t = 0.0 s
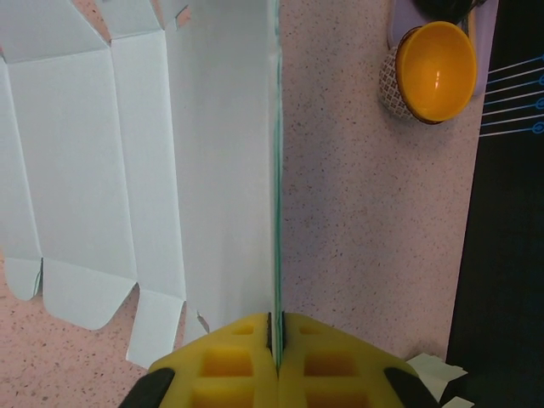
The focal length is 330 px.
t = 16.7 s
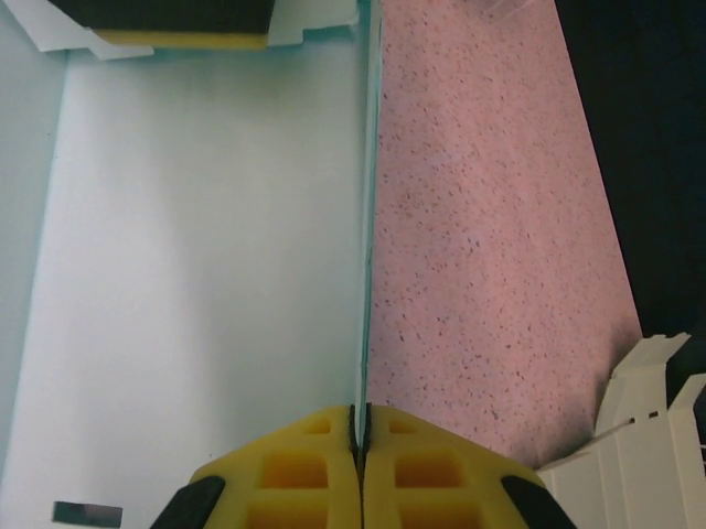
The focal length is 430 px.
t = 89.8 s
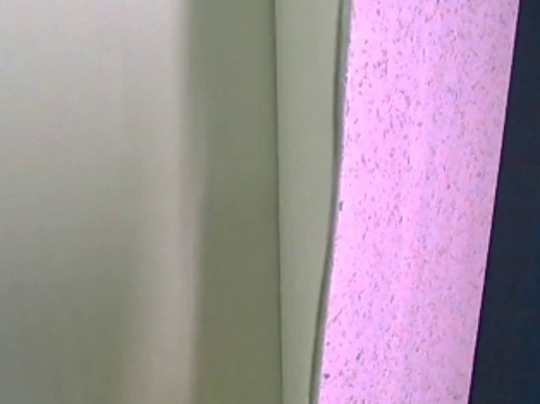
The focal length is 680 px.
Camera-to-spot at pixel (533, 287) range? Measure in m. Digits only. 0.476
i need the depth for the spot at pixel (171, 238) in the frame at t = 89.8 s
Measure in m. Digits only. 0.186
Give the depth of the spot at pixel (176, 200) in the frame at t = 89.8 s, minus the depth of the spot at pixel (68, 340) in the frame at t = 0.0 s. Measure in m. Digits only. -0.102
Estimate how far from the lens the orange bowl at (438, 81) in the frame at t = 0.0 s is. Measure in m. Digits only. 0.425
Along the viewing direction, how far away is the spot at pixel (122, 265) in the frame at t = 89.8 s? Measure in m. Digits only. 0.171
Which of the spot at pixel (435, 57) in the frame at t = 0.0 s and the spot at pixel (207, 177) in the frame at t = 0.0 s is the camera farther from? spot at pixel (435, 57) in the frame at t = 0.0 s
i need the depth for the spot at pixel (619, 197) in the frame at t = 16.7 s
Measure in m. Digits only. 0.442
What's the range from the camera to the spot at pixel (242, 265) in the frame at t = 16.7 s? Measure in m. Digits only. 0.123
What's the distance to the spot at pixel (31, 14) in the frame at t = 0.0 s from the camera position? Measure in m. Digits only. 0.192
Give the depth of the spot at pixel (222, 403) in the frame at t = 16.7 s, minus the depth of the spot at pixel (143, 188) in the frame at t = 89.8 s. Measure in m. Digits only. -0.056
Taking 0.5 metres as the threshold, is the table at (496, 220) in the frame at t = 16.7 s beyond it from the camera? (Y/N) N
